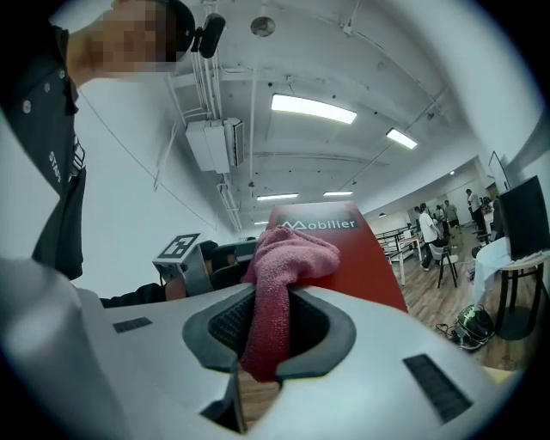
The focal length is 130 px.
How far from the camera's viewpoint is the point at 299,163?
3330 mm

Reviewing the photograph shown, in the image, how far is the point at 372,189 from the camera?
4162mm

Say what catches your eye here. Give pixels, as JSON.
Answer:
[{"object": "book", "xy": [344, 258]}, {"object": "cloth", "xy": [279, 275]}]

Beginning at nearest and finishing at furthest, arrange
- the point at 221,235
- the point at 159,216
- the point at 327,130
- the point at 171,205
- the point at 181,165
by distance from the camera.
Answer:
1. the point at 159,216
2. the point at 171,205
3. the point at 181,165
4. the point at 327,130
5. the point at 221,235

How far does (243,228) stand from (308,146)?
4330 millimetres

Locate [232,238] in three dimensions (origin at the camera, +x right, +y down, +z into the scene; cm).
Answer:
(-184.8, 93.1, 564.2)

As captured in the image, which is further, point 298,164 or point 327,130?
point 298,164

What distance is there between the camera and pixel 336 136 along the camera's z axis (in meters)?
2.407

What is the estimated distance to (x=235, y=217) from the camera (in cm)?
468.2

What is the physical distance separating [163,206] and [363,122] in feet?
12.054

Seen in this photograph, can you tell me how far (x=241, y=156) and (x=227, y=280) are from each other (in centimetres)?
234.8

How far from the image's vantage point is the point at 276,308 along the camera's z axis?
0.079 meters

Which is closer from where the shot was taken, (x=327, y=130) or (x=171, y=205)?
(x=171, y=205)

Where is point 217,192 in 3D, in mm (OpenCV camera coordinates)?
(-1733, -801, 3816)

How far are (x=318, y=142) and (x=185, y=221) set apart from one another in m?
3.034

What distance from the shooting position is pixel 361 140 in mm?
2499

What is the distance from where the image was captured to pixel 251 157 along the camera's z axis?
215.9cm

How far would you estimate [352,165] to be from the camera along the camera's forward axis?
349.1 cm
